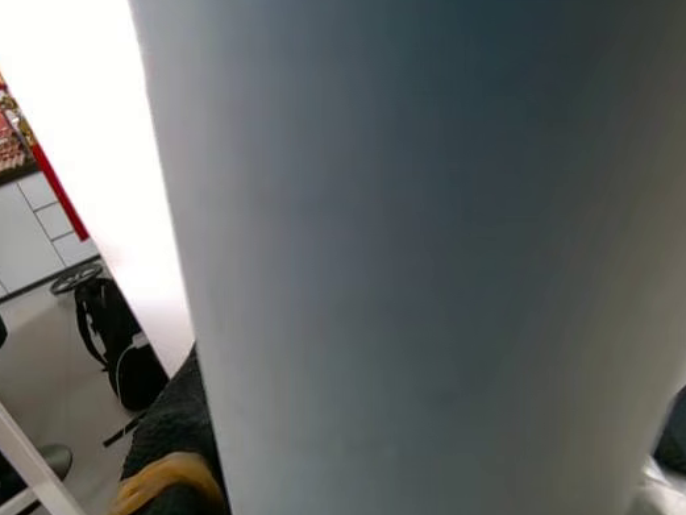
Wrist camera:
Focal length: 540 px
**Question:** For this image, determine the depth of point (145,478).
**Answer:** About 6.2 cm

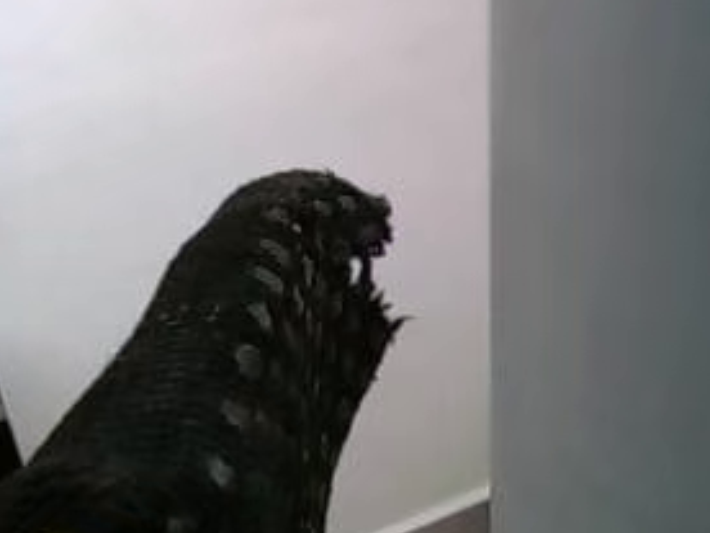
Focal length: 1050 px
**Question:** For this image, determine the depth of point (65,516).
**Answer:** About 7.5 cm

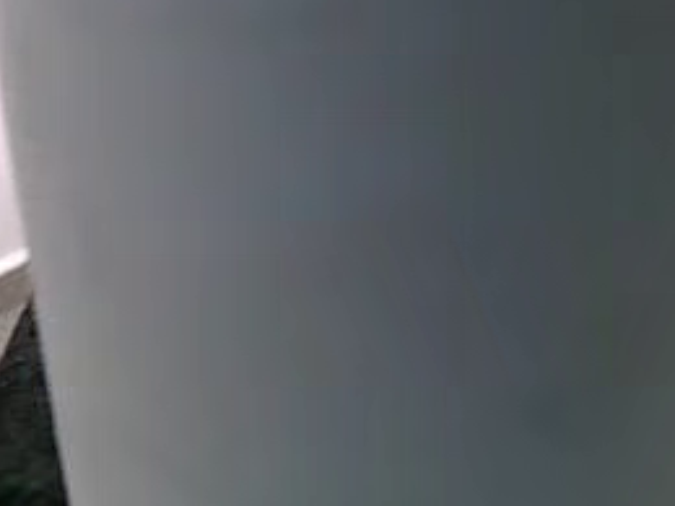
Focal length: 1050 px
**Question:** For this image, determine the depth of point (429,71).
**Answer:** About 4.6 cm

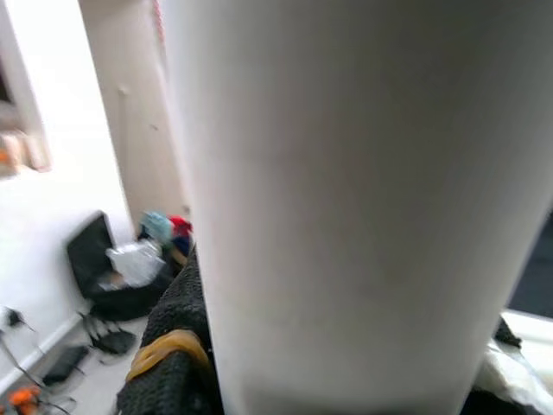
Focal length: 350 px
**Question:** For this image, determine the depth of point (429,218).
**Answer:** About 4.2 cm

